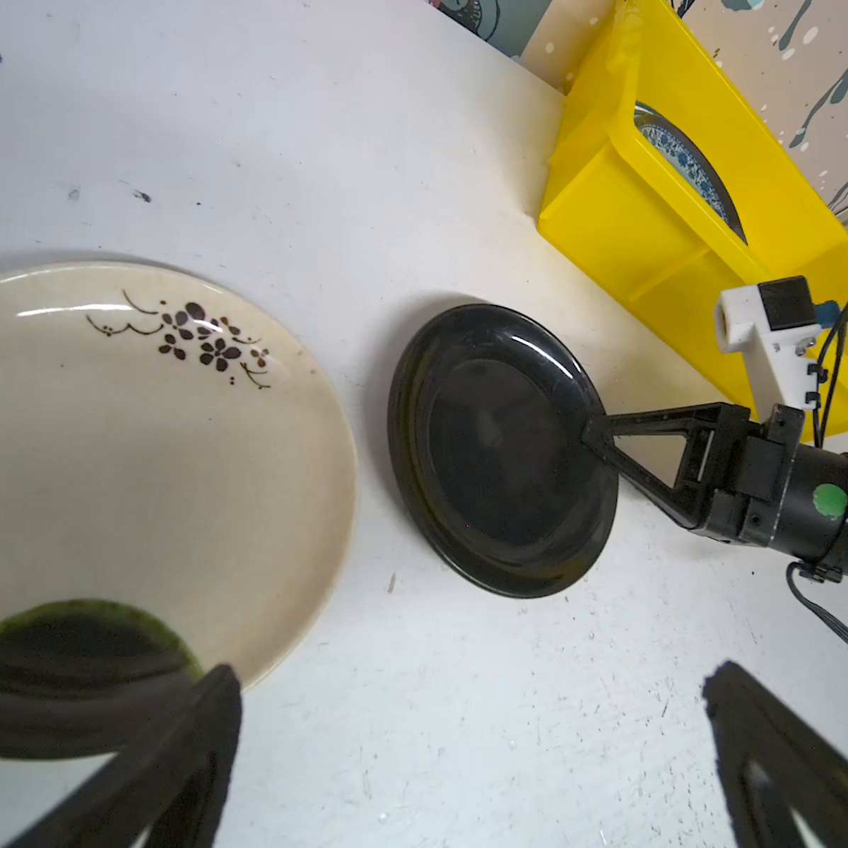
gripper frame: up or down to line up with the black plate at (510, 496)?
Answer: down
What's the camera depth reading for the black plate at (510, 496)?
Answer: 26.3 centimetres
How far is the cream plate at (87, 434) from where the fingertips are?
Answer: 16.1 centimetres
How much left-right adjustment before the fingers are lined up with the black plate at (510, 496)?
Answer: 2.3 centimetres right
